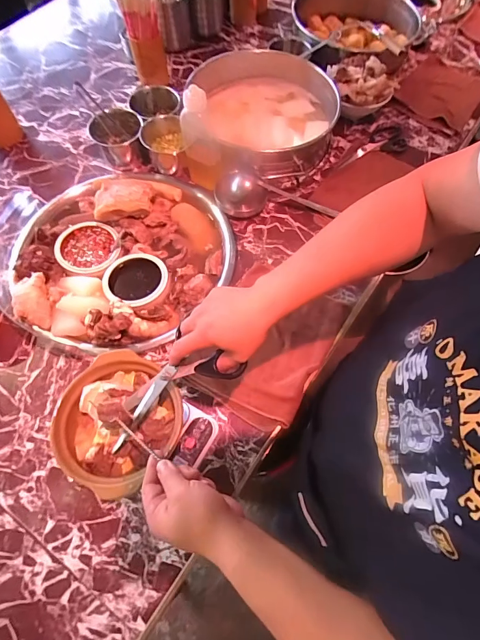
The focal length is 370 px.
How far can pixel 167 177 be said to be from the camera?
2.781ft

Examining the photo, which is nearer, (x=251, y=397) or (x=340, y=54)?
(x=251, y=397)

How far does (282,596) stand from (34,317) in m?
0.596

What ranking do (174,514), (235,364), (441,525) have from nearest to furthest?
(441,525), (174,514), (235,364)

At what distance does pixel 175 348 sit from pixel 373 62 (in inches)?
36.23

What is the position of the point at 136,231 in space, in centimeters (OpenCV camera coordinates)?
(-21.3, -18.7, 78.7)

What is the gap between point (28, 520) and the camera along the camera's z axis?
1.913 ft

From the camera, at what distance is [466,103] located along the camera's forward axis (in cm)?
101.0

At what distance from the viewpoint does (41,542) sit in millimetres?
569

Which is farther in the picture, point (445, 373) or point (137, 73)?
point (137, 73)

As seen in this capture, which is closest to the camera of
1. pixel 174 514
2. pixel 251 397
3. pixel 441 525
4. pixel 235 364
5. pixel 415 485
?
pixel 441 525

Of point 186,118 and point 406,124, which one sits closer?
point 186,118

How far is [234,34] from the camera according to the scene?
3.715 ft

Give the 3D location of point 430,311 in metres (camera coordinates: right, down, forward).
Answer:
(0.164, -0.008, 0.301)

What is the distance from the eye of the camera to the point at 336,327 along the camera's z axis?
0.692m

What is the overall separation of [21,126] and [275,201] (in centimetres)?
65.9

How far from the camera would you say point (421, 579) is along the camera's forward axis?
0.239 m

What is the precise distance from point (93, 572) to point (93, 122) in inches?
34.12

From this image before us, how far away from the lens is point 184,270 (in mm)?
761

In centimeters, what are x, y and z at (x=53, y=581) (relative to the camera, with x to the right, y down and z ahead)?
(-26.3, 37.3, 54.9)

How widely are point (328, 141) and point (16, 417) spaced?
35.83 inches

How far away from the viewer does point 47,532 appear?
1.884 ft

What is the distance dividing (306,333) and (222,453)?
262 mm
